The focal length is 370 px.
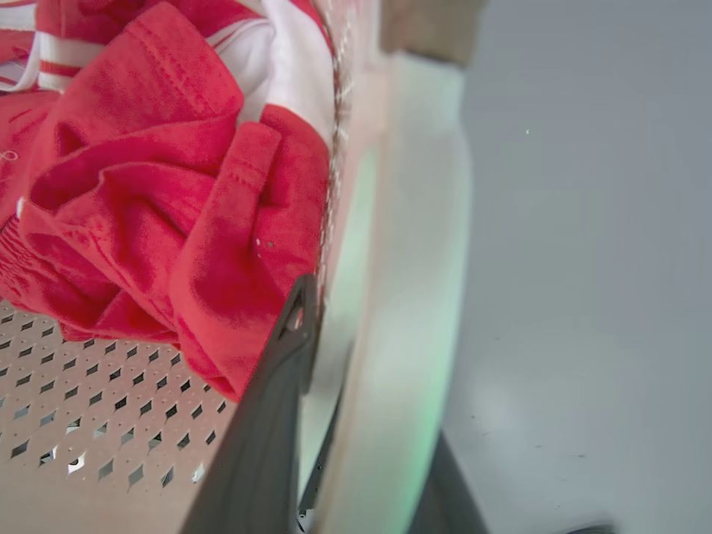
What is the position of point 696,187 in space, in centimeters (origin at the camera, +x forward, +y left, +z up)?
(39.7, -35.7, 8.4)

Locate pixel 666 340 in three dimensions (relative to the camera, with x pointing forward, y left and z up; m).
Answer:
(0.460, -0.375, -0.088)

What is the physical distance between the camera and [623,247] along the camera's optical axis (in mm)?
421

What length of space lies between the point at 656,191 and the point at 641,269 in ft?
0.289

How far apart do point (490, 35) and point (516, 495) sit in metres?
0.451

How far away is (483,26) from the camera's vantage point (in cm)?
31.5

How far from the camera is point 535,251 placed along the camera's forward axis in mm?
422

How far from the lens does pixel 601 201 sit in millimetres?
400

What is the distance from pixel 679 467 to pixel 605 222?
263 millimetres

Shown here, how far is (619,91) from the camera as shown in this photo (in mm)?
353

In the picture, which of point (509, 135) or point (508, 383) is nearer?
point (509, 135)

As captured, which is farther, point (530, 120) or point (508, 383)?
point (508, 383)

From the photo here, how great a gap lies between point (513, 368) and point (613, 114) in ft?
0.994

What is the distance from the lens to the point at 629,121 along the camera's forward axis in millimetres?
366

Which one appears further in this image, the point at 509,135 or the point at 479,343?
the point at 479,343

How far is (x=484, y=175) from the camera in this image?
385mm

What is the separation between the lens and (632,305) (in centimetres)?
44.5

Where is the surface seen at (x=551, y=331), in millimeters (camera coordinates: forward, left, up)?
(461, -236, -78)

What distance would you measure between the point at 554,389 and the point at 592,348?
0.069 metres

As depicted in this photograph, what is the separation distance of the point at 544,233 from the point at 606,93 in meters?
0.144

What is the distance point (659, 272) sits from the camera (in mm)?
431
